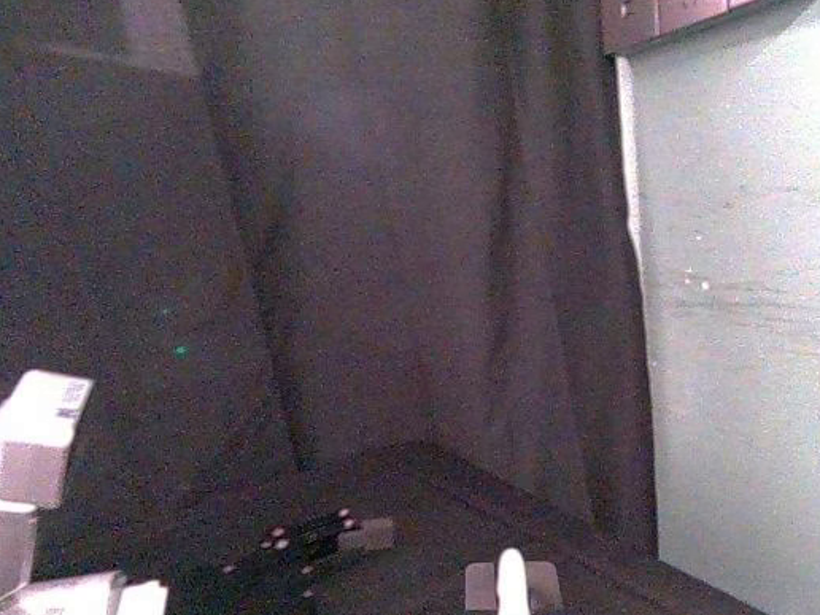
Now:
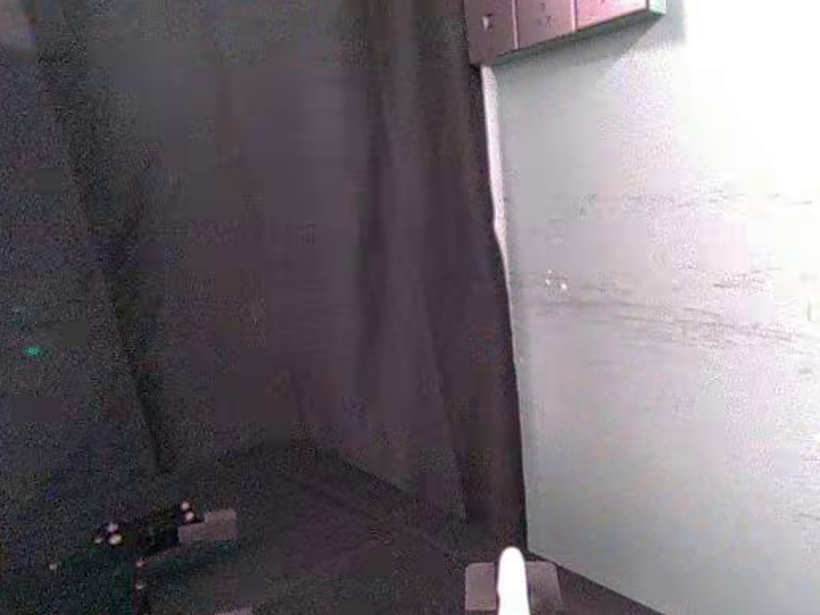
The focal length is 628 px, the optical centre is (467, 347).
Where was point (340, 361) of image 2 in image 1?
[469, 362]
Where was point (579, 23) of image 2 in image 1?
[731, 1]
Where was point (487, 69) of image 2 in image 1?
[622, 59]
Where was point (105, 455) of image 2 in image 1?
[250, 450]
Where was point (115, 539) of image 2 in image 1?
[282, 544]
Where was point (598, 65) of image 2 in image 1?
[750, 47]
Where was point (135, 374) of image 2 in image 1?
[277, 373]
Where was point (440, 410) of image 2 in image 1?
[568, 414]
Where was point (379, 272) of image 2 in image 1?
[508, 272]
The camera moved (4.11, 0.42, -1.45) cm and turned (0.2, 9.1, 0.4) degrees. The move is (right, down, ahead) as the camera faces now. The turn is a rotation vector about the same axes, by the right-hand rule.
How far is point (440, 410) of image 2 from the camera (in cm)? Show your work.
Same point in image 1: (568, 414)
Lens distortion: small
Corrected for the turn = (568, 414) rotated by (-0.2, -9.1, -0.4) degrees = (468, 415)
Disparity in x = 468 − 440 = 28 px
Pixels from centre = 468 − 467 = 1 px
Depth = (focal length × move right − pixels from centre × move ahead) / disparity = (628 × 4.11 − 1 × (-1.45)) / 28 = (2581.08 − (-1.45)) / 28 = 2582.53 / 28 = 92.2 cm
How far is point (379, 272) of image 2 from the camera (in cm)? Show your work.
Same point in image 1: (508, 272)
Lens distortion: small
Corrected for the turn = (508, 272) rotated by (-0.2, -9.1, -0.4) degrees = (408, 274)
Disparity in x = 408 − 379 = 29 px
Pixels from centre = 408 − 467 = -59 px
Depth = (focal length × move right − pixels from centre × move ahead) / disparity = (628 × 4.11 − (-59) × (-1.45)) / 29 = (2581.08 − 85.55) / 29 = 2495.53 / 29 = 86.1 cm
